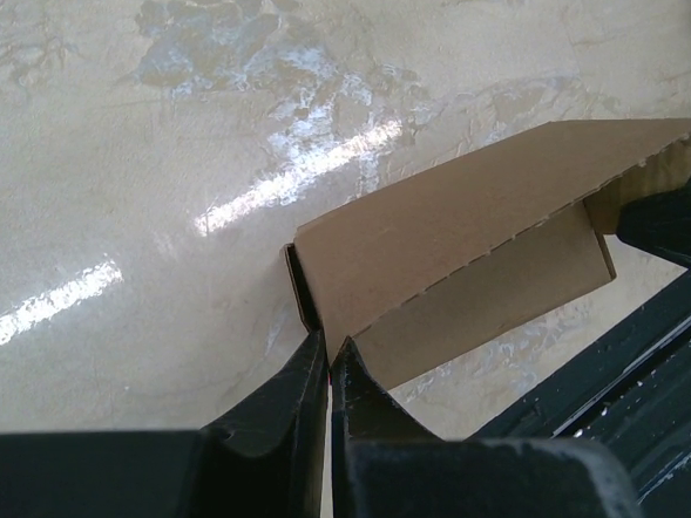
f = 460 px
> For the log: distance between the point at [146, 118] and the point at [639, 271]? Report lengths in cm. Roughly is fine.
32
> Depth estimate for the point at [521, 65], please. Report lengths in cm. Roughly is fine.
29
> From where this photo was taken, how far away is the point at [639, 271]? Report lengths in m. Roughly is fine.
0.31
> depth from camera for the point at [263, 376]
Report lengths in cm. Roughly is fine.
25
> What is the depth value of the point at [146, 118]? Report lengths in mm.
239
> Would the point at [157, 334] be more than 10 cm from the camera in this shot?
Yes.
